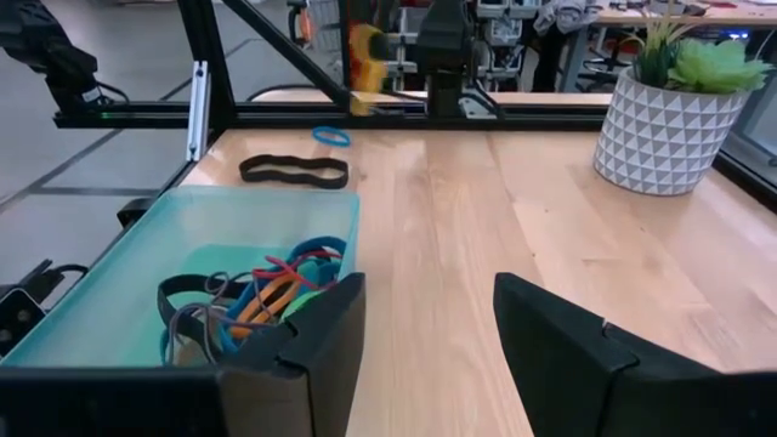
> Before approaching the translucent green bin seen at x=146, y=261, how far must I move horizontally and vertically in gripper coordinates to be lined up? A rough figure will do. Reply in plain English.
Move 23 cm to the left and 10 cm down.
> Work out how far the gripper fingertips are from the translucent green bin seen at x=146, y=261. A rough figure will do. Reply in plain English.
I'd put it at 34 cm.
